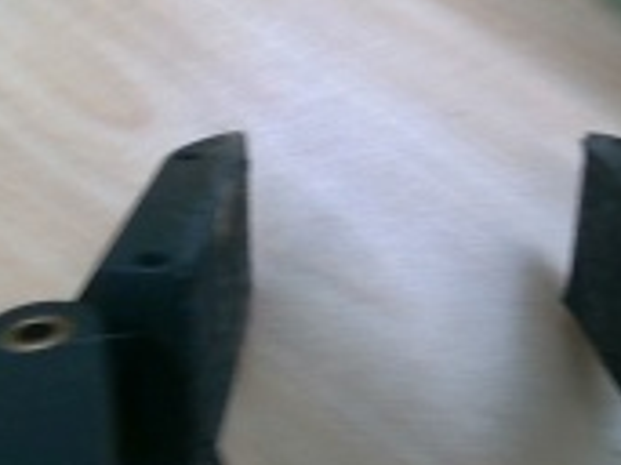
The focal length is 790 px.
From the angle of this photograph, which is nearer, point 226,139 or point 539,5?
point 226,139

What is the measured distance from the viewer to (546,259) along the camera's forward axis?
113 millimetres

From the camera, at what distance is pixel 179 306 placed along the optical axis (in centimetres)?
7.0

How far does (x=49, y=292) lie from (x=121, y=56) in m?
0.042

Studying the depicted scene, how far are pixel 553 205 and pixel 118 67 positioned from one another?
73 millimetres

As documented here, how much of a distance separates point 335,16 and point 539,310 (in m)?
0.060

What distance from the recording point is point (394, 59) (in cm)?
12.9

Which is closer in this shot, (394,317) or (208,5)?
(394,317)

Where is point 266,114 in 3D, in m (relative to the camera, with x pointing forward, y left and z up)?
(0.125, 0.007, 0.019)

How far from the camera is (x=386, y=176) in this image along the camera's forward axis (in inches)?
4.70

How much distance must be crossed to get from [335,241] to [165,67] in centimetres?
4.2

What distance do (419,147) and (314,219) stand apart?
20 mm

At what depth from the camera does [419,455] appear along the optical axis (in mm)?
102

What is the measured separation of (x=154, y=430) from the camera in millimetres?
74

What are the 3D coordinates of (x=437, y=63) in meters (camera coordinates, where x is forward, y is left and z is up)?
(0.128, -0.021, 0.028)

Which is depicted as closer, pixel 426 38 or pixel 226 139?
pixel 226 139

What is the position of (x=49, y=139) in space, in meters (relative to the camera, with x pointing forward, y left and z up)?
(0.124, 0.041, 0.015)

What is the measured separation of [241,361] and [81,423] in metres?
0.051

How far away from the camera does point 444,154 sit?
4.75 inches

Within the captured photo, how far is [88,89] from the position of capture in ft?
0.420

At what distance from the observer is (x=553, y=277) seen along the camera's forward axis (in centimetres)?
11.2
